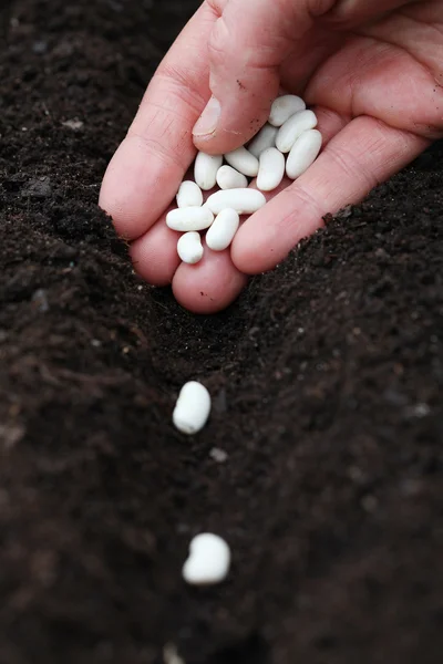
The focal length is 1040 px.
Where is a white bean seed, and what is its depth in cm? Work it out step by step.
Position in the image: (236, 200)
Edges: (205, 203), (265, 199)
Size in pixels = √((265 - 205)² + (203 - 199)²) = 60 px
True size ≈ 1.6 cm
Distance from the camera = focal length × true size / size in pixels = 1040 × 1.6 / 60 = 27.7 cm
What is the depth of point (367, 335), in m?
0.235
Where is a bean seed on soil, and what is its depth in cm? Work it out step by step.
Position in the image: (192, 408)
Edges: (186, 433), (197, 382)
Size in pixels = √((197 - 186)² + (433 - 382)²) = 52 px
True size ≈ 1.2 cm
Distance from the camera = focal length × true size / size in pixels = 1040 × 1.2 / 52 = 24.0 cm
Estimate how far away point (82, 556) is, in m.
0.207
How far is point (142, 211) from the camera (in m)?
0.286
